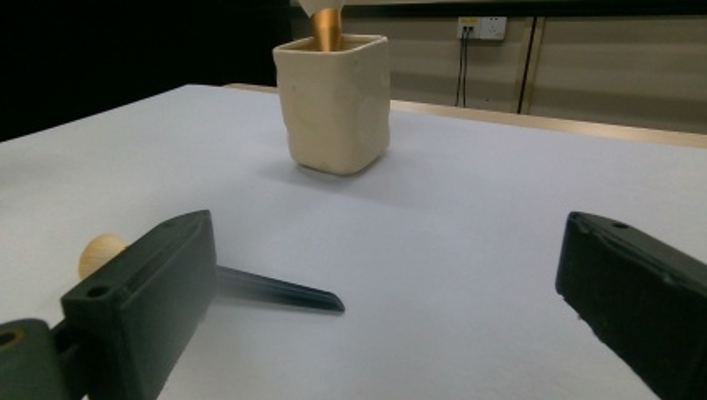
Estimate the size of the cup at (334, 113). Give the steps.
Physical size ≈ 10.3 cm
Edges: (331, 53), (338, 174)
Apparent size = √((338 − 331)² + (174 − 53)²) = 121 px
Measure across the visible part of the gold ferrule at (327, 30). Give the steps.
Physical size ≈ 2.4 cm
Edges: (314, 30), (340, 30)
Apparent size = 340 − 314 = 26 px
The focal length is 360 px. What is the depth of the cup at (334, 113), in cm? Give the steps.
Distance = focal length × physical size ÷ apparent size = 360 × 10.3 ÷ 121 = 30.6 cm
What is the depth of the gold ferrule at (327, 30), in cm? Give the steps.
Distance = focal length × physical size ÷ apparent size = 360 × 2.4 ÷ 26 = 33.2 cm
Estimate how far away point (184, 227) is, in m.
0.080
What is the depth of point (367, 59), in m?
0.287
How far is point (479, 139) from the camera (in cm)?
38.1
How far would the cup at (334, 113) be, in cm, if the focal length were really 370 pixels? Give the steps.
Distance = focal length × physical size ÷ apparent size = 370 × 10.3 ÷ 121 = 31.5 cm
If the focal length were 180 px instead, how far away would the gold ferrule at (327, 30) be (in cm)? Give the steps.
Distance = focal length × physical size ÷ apparent size = 180 × 2.4 ÷ 26 = 16.6 cm
